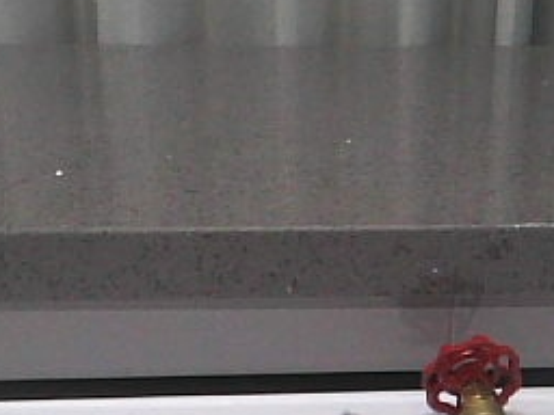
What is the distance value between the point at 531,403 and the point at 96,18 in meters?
0.769

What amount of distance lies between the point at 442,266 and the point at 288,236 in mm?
84

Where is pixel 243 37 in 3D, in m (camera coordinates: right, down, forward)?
(-0.036, -0.186, 1.189)

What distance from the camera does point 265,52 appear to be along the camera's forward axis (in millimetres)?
1109

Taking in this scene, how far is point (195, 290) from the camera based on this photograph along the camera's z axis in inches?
22.16

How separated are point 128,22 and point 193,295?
64.9 centimetres

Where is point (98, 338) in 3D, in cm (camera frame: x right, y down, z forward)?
(-9.6, 7.0, 57.2)

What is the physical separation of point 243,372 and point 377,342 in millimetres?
76

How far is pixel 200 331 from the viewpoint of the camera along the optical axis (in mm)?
571

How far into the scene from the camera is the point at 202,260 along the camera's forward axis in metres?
0.556

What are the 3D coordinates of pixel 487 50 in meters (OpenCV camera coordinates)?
(0.223, -0.165, 1.123)

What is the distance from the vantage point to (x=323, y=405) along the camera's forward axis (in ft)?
1.848

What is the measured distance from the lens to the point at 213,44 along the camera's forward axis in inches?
47.06

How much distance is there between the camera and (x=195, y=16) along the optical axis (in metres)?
1.190

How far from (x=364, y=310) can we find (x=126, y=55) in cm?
60.0

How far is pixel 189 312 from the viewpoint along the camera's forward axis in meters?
0.567

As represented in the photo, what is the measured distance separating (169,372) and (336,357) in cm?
9.2

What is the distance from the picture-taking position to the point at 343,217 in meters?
0.567
